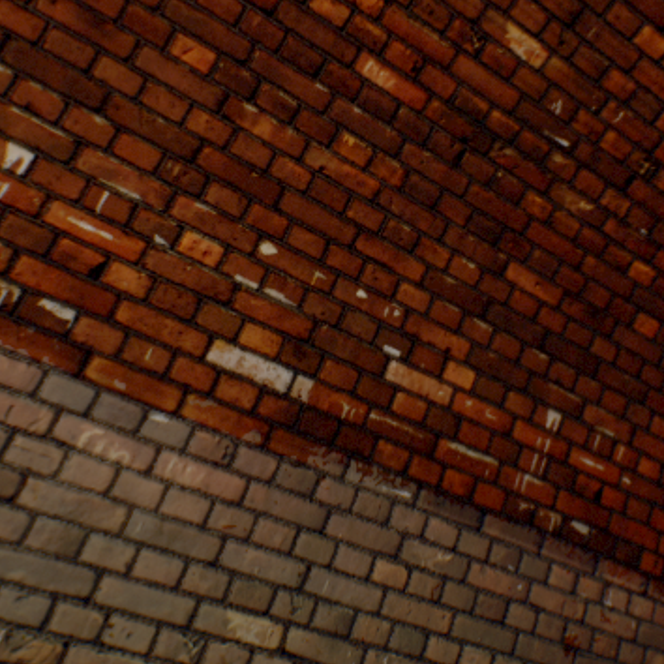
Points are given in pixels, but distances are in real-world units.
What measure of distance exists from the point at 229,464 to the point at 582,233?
164 cm

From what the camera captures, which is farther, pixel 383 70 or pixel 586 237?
pixel 586 237

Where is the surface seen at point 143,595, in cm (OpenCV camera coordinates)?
(-56, 76, 197)

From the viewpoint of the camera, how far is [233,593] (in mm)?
2079

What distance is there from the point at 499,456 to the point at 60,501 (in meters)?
1.56

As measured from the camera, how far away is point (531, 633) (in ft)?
8.34

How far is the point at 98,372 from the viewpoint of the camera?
1.89 metres

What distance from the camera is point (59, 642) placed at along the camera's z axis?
1.89m

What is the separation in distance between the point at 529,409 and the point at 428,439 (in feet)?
1.59

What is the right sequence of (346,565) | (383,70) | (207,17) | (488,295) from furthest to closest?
(488,295), (346,565), (383,70), (207,17)

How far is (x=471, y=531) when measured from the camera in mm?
2427

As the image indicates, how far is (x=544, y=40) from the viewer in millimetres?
2038

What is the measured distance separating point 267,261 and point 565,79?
4.33ft

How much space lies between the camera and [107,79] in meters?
1.80

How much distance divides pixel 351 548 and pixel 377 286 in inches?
35.9

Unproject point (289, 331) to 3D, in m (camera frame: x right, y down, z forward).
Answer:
(-0.14, -0.02, 2.11)

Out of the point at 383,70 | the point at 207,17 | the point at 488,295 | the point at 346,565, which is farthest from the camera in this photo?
the point at 488,295

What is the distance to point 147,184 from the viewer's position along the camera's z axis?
189cm

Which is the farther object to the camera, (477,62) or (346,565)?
(346,565)

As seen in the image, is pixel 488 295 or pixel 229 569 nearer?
pixel 229 569

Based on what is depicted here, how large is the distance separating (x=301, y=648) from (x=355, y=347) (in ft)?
3.22

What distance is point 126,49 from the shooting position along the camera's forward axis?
1.80m

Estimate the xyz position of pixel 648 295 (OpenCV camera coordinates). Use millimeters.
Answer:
(1399, -173, 2605)
